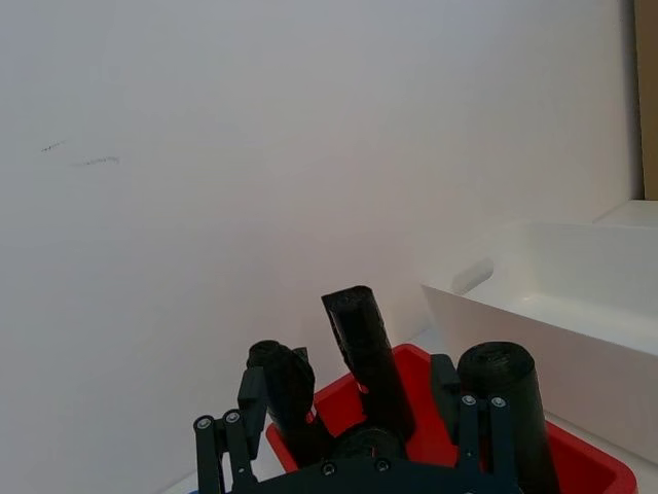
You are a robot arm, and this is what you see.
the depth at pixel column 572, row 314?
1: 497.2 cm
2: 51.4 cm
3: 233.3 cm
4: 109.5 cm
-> 2: 51.4 cm
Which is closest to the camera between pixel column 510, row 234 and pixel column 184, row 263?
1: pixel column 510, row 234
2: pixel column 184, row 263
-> 2: pixel column 184, row 263
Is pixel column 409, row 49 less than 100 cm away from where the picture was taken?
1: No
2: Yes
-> 2: Yes
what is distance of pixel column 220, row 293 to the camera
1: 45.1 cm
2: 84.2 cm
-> 1: 45.1 cm
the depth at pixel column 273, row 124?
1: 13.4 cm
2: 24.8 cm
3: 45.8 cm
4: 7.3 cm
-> 3: 45.8 cm
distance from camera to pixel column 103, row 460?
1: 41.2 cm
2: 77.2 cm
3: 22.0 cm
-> 1: 41.2 cm
